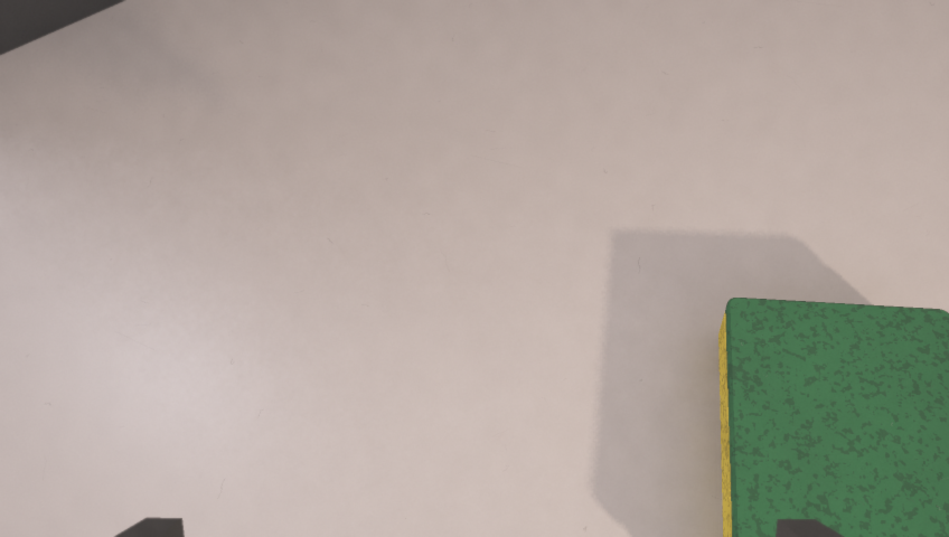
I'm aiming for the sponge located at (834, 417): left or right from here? Right, no doubt.
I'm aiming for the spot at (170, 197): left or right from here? Left, no doubt.
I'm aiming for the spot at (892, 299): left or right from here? Right, no doubt.
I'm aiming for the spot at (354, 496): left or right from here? Left, no doubt.
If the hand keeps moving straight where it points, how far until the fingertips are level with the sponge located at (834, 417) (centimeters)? That'd be 8.9cm.
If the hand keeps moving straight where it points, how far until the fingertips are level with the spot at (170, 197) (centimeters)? Around 25.8cm to go.
